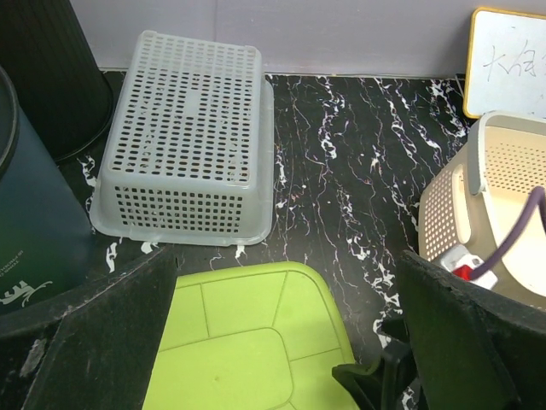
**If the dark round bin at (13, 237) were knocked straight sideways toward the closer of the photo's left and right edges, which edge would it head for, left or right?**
left

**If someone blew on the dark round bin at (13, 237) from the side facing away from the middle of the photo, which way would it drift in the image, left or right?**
right

